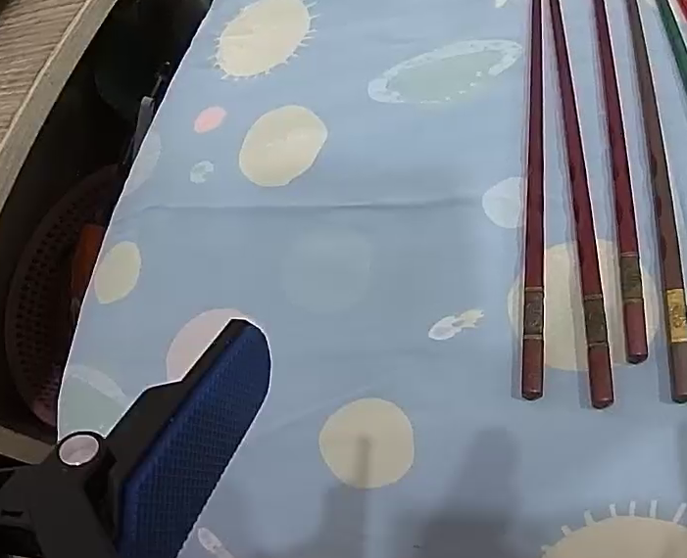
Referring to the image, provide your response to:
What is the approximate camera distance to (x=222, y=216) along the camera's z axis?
28.6 centimetres

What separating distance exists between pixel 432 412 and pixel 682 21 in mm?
210

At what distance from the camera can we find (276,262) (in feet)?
0.862

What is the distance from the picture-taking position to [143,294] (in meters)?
0.286

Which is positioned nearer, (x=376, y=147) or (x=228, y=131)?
(x=376, y=147)

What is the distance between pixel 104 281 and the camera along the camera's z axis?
0.989ft

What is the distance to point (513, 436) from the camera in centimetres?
19.5

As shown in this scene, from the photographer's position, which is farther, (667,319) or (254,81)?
(254,81)

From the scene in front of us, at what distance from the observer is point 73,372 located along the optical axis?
28.6 centimetres

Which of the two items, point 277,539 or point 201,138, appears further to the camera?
point 201,138

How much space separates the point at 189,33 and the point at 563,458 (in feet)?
1.862

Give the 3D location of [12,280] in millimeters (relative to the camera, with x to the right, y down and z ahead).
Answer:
(-373, 23, 602)

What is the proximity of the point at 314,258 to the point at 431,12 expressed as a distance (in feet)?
0.482

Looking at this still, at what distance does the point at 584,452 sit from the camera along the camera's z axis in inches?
7.21

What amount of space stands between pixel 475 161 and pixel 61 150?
576 millimetres

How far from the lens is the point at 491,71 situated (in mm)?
260

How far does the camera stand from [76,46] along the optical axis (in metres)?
0.316

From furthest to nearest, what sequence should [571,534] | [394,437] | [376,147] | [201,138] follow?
[201,138] → [376,147] → [394,437] → [571,534]

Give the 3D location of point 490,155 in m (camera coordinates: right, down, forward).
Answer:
(0.061, -0.052, 0.242)

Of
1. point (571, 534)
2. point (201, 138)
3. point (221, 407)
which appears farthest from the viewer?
point (201, 138)

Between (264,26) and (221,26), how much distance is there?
0.122ft

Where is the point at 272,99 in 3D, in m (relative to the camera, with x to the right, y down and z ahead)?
(-0.039, -0.092, 0.308)

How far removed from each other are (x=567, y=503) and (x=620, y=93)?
0.170 meters
